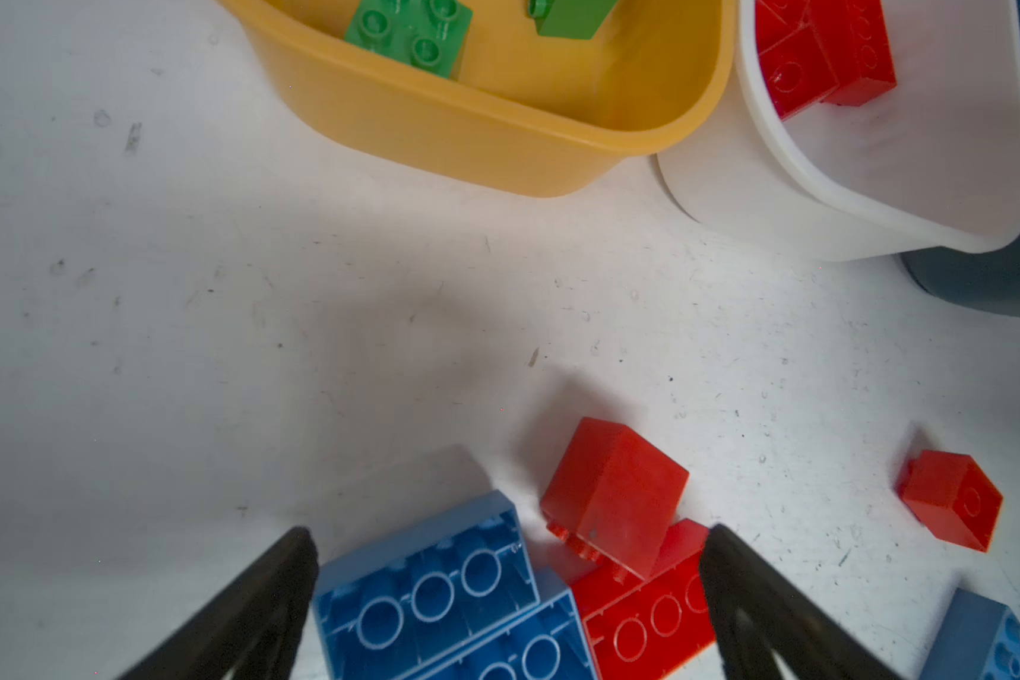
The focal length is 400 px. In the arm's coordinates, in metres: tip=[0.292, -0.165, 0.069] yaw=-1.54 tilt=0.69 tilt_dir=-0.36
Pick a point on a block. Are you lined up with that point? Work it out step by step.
Block: at (434, 584)
Spot straight below the gripper: (454, 486)
Error right in the image: about -0.009 m
Error up in the image: about -0.024 m
Image right, in the arm's axes = (cos(yaw), sin(yaw)) = (cos(-1.54), sin(-1.54)) = (0.031, -1.000)
Image up, in the arm's axes = (-sin(yaw), cos(yaw)) = (1.000, 0.031)
Move = error right * image right + error up * image up = -0.009 * (0.031, -1.000) + (-0.024) * (1.000, 0.031) = (-0.024, 0.008) m
Goal = tip + move = (0.292, -0.165) + (-0.024, 0.008) = (0.268, -0.157) m
Length of the move = sqrt((-0.024)^2 + 0.008^2) = 0.025 m
Lined up (within 0.02 m)? 0.025 >= 0.02, so no
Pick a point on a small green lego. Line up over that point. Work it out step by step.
Small green lego: at (573, 0)
Spot straight below the gripper: (454, 486)
Error right in the image: about 0.043 m
Error up in the image: about 0.184 m
Image right, in the arm's axes = (cos(yaw), sin(yaw)) = (cos(-1.54), sin(-1.54)) = (0.031, -1.000)
Image up, in the arm's axes = (-sin(yaw), cos(yaw)) = (1.000, 0.031)
Move = error right * image right + error up * image up = 0.043 * (0.031, -1.000) + 0.184 * (1.000, 0.031) = (0.185, -0.037) m
Goal = tip + move = (0.292, -0.165) + (0.185, -0.037) = (0.477, -0.202) m
Length of the move = sqrt(0.185^2 + (-0.037)^2) = 0.189 m
Already lined up (within 0.02 m)? 0.189 >= 0.02, so no
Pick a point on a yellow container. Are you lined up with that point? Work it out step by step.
Yellow container: at (518, 141)
Spot straight below the gripper: (454, 486)
Error right in the image: about 0.007 m
Error up in the image: about 0.100 m
Image right, in the arm's axes = (cos(yaw), sin(yaw)) = (cos(-1.54), sin(-1.54)) = (0.031, -1.000)
Image up, in the arm's axes = (-sin(yaw), cos(yaw)) = (1.000, 0.031)
Move = error right * image right + error up * image up = 0.007 * (0.031, -1.000) + 0.100 * (1.000, 0.031) = (0.100, -0.004) m
Goal = tip + move = (0.292, -0.165) + (0.100, -0.004) = (0.392, -0.169) m
Length of the move = sqrt(0.100^2 + (-0.004)^2) = 0.100 m
Lined up (within 0.02 m)? 0.100 >= 0.02, so no
